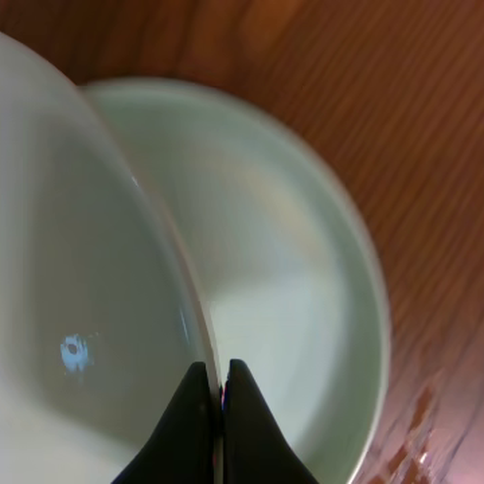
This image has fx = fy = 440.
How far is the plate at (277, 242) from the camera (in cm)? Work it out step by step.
True size ≈ 15.7 cm
Edges: (187, 84), (367, 446)
Size in pixels = sqrt((367 - 187)^2 + (446 - 84)^2) = 404 px
Depth = focal length * true size / size in pixels = 440 * 15.7 / 404 = 17.1 cm
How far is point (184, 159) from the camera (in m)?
0.18
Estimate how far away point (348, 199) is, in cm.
17.2
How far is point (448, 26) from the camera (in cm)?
17.0
